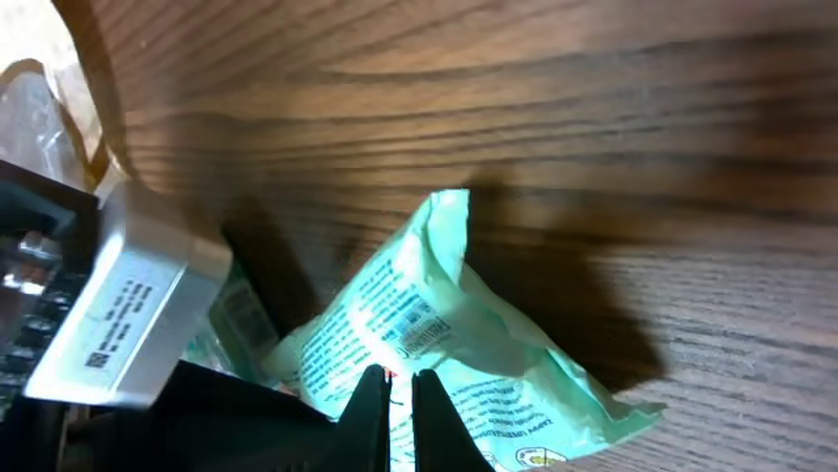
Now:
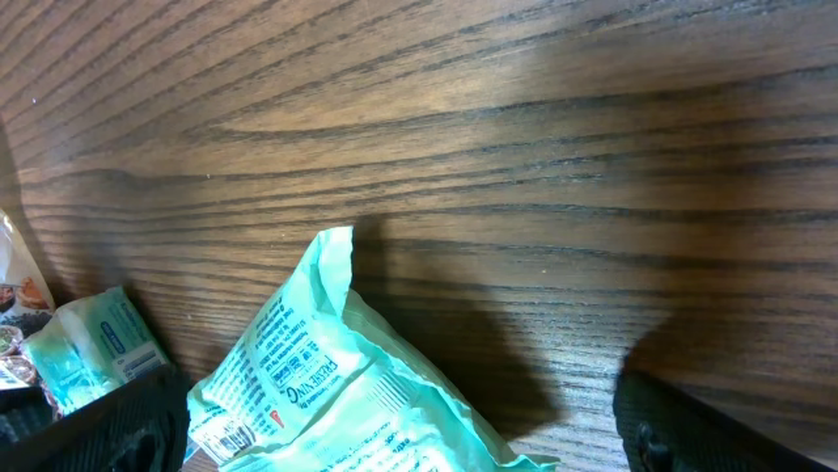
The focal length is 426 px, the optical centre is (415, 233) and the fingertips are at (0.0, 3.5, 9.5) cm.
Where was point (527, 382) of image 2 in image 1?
[634, 336]
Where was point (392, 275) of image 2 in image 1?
[501, 223]
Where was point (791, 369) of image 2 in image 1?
out of view
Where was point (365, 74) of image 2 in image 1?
[494, 12]
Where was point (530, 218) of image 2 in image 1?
[660, 167]
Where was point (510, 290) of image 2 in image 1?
[628, 242]
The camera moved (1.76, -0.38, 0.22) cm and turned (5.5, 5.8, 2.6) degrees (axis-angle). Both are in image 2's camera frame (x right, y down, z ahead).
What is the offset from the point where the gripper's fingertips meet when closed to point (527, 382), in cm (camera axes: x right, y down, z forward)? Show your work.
Match in image 1: (634, 336)
Lens distortion: small
Corrected for the turn = (634, 336) rotated by (-5.5, -5.8, -2.6) degrees = (592, 366)
Shift in x = 592 − 527 = 65 px
Pixels from centre = 592 − 415 = 177 px
Depth = (focal length × move right − pixels from centre × move ahead) / shift = (426 × 1.76 − 177 × 0.22) / 65 = (749.76 − 38.94) / 65 = 710.82 / 65 = 10.9 cm
Right of the camera = (x − centre x) × depth / focal length = (527 − 415) × 10.9 / 426 = 2.9 cm
Down from the camera = (y − centre y) × depth / focal length = (382 − 233) × 10.9 / 426 = 3.8 cm
Offset = (right, down, depth) − fingertips = (2.9, 3.8, 10.9) − (0.0, 3.5, 9.5) = (2.9, 0.3, 1.4) cm
Would closing now pinch that exact spot? maybe
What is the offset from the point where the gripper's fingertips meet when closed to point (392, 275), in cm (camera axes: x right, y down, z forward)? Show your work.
Match in image 1: (501, 223)
Lens distortion: small
Corrected for the turn = (501, 223) rotated by (-5.5, -5.8, -2.6) degrees = (457, 261)
Shift in x = 457 − 392 = 65 px
Pixels from centre = 457 − 415 = 42 px
Depth = (focal length × move right − pixels from centre × move ahead) / shift = (426 × 1.76 − 42 × 0.22) / 65 = (749.76 − 9.24) / 65 = 740.52 / 65 = 11.4 cm
Right of the camera = (x − centre x) × depth / focal length = (392 − 415) × 11.4 / 426 = -0.6 cm
Down from the camera = (y − centre y) × depth / focal length = (275 − 233) × 11.4 / 426 = 1.1 cm
Offset = (right, down, depth) − fingertips = (-0.6, 1.1, 11.4) − (0.0, 3.5, 9.5) = (-0.6, -2.4, 1.9) cm
Would closing now pinch that exact spot? no
